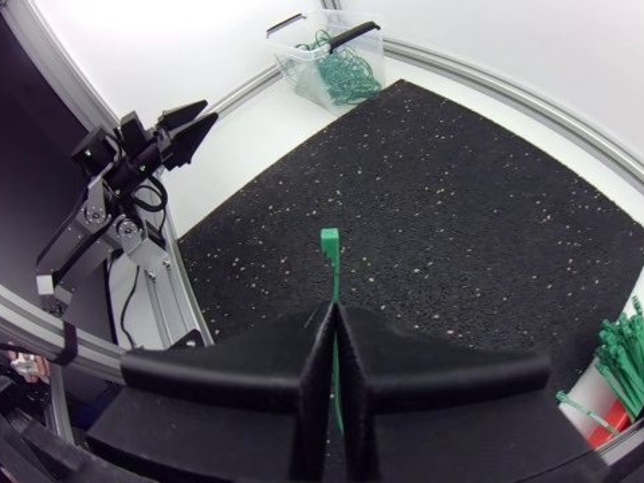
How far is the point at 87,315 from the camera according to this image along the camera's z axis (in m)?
1.169

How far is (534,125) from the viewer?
43.4 cm

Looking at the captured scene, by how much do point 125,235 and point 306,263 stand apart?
304 mm

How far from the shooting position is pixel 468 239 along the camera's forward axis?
0.371 metres

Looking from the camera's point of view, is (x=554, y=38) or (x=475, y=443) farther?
(x=554, y=38)

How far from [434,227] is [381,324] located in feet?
1.163

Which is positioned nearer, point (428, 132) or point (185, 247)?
point (428, 132)

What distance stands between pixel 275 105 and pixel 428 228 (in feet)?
1.751

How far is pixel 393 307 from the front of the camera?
36.3cm

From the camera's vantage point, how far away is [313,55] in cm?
45.2

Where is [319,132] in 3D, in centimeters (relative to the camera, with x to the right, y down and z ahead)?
(-0.6, -21.8, 58.2)

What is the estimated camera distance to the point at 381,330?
0.221ft

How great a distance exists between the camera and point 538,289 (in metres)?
0.304

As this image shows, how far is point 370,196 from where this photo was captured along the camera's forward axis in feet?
1.507

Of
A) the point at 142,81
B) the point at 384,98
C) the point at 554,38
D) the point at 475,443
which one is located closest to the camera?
the point at 475,443

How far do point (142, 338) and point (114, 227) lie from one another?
0.702 ft

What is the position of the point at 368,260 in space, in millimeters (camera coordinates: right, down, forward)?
(62, 26, 407)

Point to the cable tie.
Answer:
[328,248]
